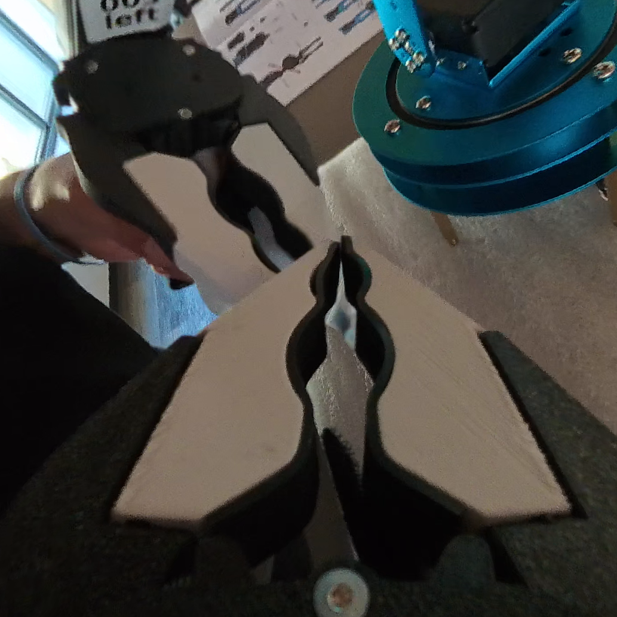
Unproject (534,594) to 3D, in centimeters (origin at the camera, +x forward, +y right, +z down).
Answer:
(5.1, 2.5, 3.1)

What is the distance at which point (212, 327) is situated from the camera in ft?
0.33

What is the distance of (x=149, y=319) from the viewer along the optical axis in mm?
2354

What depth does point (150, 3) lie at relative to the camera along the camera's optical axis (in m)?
0.20

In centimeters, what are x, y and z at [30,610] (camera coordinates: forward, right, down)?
(5.8, -3.1, 3.4)

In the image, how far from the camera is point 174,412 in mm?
81

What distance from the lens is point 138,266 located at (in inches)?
104.49

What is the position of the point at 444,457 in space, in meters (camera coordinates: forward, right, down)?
(0.070, 0.020, 0.022)

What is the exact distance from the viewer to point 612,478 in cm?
6.6

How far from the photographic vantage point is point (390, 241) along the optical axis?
0.25 meters

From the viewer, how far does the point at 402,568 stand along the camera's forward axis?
17.1cm

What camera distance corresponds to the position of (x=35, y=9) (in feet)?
13.51
